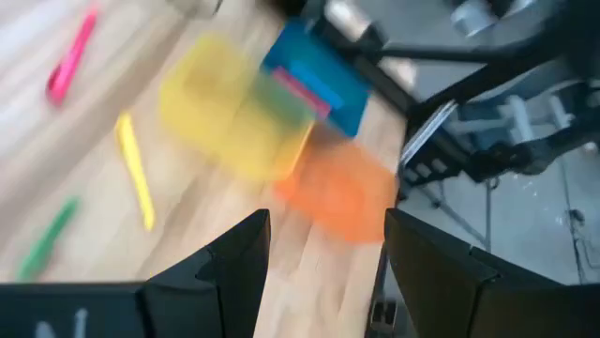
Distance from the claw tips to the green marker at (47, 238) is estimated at 319 millimetres.
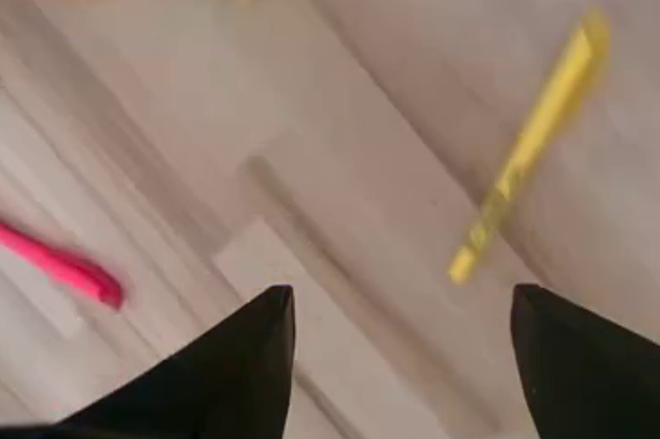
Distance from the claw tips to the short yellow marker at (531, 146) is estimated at 179 millimetres.
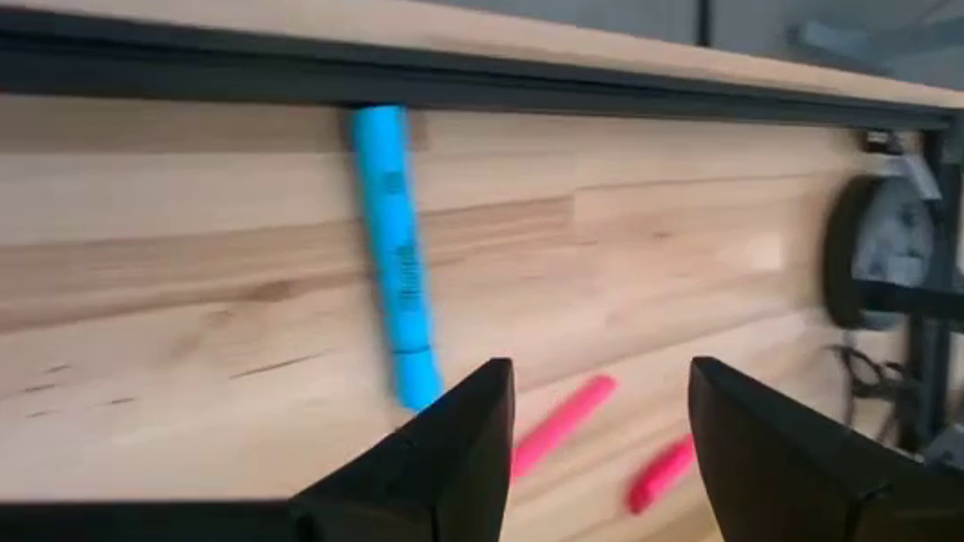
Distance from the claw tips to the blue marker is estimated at 135 millimetres.
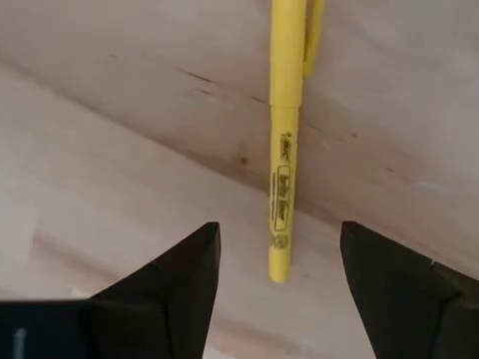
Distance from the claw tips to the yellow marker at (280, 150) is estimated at 33 millimetres.
